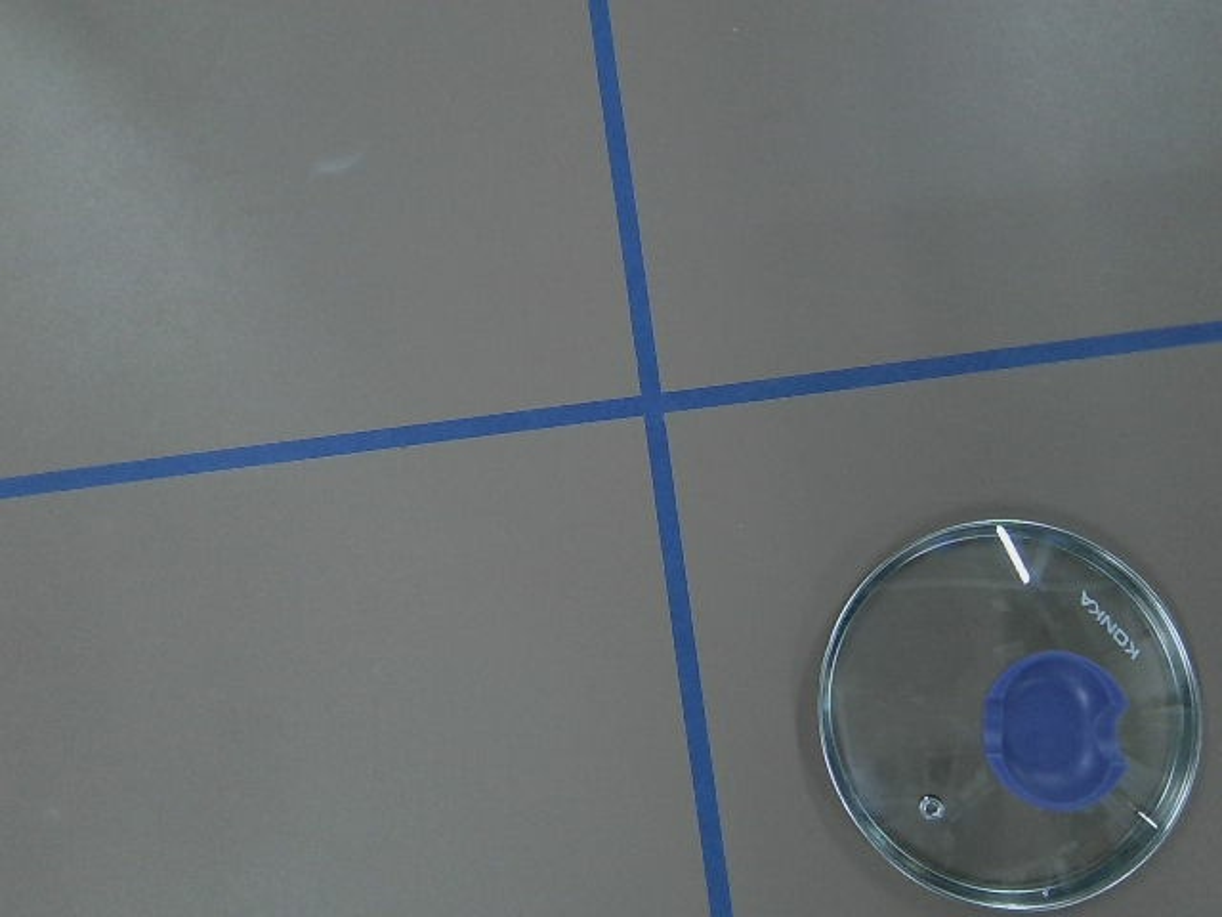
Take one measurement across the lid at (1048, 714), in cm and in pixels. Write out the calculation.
Physical span ≈ 17.4 cm
Edges: (820, 714), (1198, 714)
Span in the image = 1198 - 820 = 378 px
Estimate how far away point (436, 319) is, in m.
0.45
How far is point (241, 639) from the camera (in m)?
0.43
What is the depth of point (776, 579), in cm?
42.8
